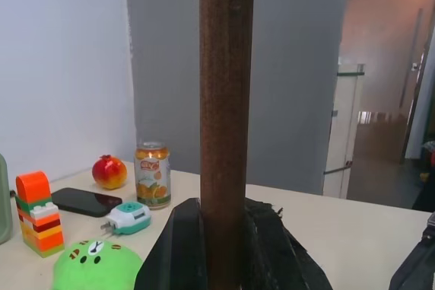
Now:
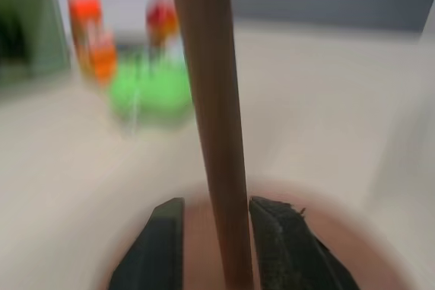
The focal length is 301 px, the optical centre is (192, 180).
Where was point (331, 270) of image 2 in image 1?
on the gripper
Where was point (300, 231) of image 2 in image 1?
on the gripper
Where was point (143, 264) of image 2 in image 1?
on the gripper
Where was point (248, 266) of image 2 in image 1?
on the gripper
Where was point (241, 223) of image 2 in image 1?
on the gripper
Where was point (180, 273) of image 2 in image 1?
on the gripper
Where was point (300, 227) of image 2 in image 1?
on the gripper
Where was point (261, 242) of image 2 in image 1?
on the gripper
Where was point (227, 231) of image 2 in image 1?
on the gripper
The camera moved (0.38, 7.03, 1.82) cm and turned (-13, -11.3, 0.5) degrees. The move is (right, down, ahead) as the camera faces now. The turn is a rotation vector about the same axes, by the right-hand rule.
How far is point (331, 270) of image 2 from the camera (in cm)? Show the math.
Match in image 1: it moves with the camera, so can't triangulate
Depth ≈ 6.4 cm
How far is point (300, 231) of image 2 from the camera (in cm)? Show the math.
Match in image 1: it moves with the camera, so can't triangulate
Depth ≈ 7.3 cm
